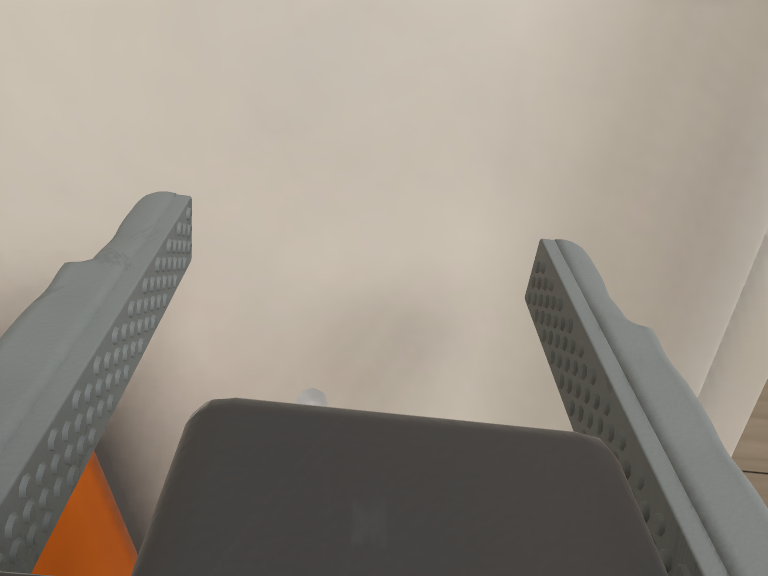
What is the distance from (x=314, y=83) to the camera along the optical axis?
199 millimetres

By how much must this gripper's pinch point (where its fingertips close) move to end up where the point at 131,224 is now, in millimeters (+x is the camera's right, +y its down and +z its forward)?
(-47, -4, -25)

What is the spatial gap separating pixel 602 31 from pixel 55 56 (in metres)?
0.15

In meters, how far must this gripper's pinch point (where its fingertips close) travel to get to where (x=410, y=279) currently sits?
0.06

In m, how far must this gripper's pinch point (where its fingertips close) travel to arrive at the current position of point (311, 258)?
0.06

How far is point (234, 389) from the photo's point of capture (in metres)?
0.25

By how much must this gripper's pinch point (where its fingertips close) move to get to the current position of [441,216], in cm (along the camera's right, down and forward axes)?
(2.2, -1.3, 4.9)

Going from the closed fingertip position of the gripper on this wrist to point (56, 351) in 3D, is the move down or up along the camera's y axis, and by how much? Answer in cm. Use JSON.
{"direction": "down", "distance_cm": 1.9}

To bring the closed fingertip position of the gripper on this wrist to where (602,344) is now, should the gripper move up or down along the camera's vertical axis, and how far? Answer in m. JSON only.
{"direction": "down", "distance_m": 0.020}

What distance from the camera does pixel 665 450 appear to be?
0.337 feet

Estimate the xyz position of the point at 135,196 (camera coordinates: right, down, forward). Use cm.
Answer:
(-7.5, -2.8, 21.4)

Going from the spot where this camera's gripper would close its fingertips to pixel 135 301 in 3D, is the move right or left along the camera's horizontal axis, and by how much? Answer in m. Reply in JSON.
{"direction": "left", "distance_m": 0.039}

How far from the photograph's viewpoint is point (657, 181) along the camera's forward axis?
0.700ft

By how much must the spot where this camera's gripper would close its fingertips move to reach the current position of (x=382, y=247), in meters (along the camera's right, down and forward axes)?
(0.004, -0.003, 0.054)

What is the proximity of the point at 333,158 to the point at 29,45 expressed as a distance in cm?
8.8

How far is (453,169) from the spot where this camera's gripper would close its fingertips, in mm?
56

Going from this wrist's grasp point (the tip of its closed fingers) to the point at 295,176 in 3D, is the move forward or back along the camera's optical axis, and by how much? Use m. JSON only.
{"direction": "forward", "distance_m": 0.043}

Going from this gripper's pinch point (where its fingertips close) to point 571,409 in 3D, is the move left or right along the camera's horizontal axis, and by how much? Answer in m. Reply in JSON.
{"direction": "right", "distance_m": 0.040}

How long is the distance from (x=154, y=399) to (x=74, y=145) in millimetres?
92

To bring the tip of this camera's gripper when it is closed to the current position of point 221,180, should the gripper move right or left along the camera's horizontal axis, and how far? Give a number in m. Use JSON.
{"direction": "left", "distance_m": 0.044}
